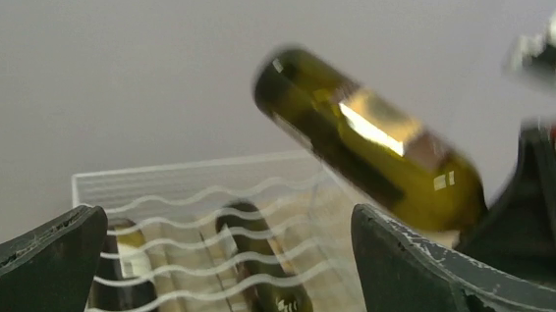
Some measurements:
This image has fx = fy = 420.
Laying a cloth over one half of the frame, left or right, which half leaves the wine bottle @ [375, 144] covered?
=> right
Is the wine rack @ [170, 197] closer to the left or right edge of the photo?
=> left
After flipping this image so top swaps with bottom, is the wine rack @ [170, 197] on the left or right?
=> left
